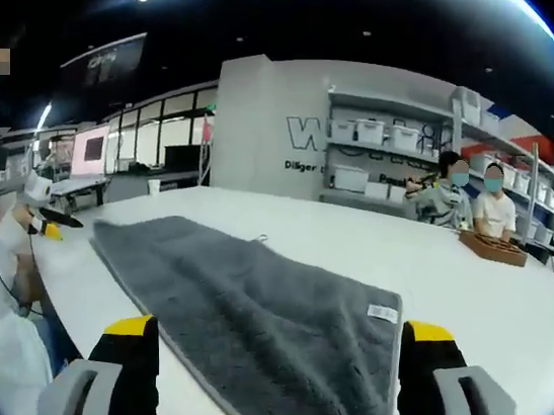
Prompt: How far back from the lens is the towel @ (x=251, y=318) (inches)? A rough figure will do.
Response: 10 in.

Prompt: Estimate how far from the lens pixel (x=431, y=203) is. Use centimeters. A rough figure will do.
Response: 121 cm.

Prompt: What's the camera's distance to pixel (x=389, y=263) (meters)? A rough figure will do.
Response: 0.47 m.

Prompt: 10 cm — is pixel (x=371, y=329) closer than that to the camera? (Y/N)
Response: N.

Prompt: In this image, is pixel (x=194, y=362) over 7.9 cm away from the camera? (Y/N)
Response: Y.

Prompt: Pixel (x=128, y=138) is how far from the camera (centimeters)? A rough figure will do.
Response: 457 cm.

